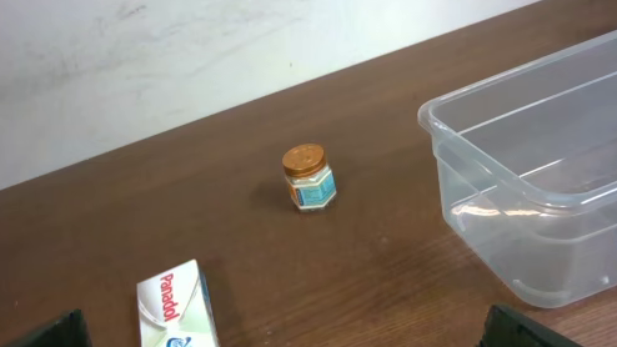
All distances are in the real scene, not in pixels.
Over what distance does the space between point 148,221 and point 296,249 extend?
0.602 ft

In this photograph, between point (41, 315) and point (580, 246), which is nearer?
point (580, 246)

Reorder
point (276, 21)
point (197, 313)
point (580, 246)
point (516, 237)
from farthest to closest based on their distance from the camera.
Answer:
point (276, 21), point (197, 313), point (516, 237), point (580, 246)

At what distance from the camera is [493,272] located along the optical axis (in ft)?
0.934

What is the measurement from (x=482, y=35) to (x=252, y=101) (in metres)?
0.356

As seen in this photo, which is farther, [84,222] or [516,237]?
[84,222]

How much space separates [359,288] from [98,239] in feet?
0.955

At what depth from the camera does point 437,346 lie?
0.250 metres

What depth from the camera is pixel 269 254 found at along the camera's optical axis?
34.7cm

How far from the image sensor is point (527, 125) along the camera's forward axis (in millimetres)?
325

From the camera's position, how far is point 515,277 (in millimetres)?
264

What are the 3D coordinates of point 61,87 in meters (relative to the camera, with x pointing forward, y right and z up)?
(0.541, -0.339, 0.117)

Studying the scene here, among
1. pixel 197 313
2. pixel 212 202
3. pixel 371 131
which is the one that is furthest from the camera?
pixel 371 131

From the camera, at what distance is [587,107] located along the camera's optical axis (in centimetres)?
33.2

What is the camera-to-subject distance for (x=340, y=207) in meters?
0.376

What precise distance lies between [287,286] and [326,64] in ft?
1.349

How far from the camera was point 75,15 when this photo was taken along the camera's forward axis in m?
0.506

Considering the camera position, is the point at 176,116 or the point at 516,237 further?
the point at 176,116

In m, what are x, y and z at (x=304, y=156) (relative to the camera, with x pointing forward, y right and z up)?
(0.373, -0.005, 0.015)

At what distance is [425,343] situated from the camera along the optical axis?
0.254 meters

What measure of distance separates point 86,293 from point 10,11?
1.225ft

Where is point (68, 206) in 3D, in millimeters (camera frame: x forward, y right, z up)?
(493, -303, -42)

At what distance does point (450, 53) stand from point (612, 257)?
422 millimetres
